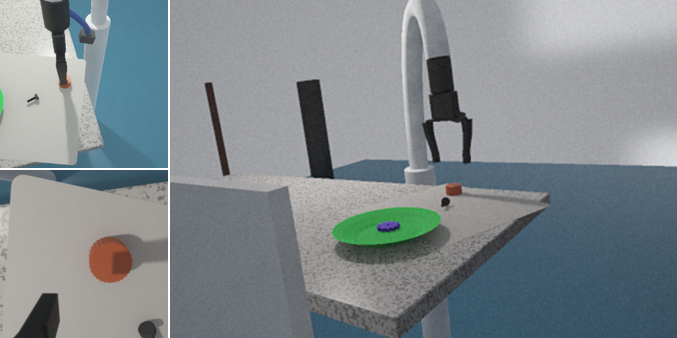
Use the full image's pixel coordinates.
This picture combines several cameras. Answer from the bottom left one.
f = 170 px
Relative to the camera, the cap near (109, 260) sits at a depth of 15.1 centimetres.
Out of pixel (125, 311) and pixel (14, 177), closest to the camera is pixel (125, 311).
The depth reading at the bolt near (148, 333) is 18.1 centimetres.
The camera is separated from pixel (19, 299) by 19.1 centimetres.
